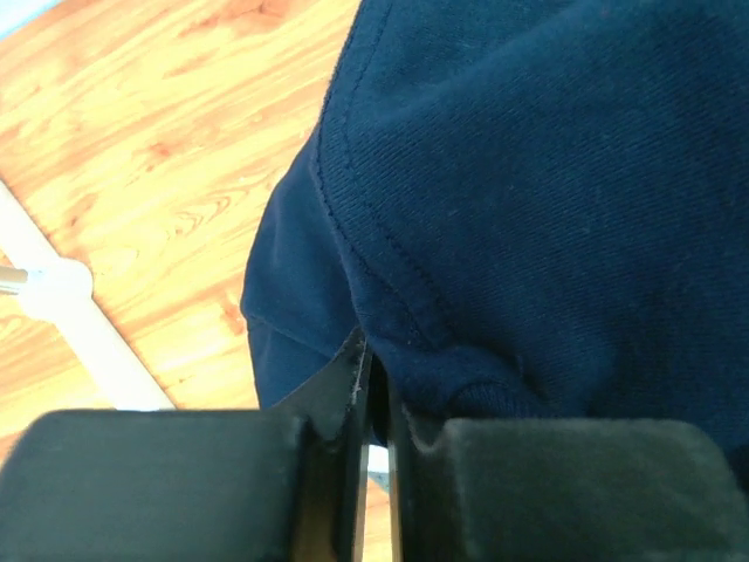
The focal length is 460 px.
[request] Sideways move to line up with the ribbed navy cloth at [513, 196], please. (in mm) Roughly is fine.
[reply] 26 right
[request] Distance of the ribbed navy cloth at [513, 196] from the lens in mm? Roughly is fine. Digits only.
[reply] 87
